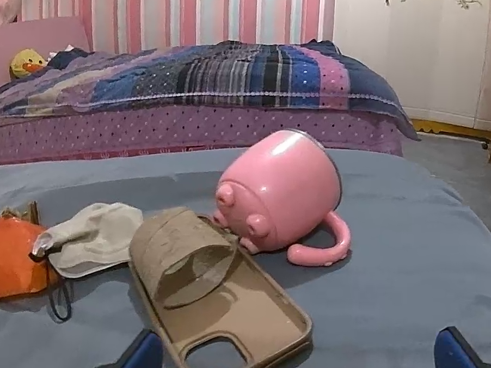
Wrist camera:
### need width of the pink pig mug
Approx. 8.9 centimetres.

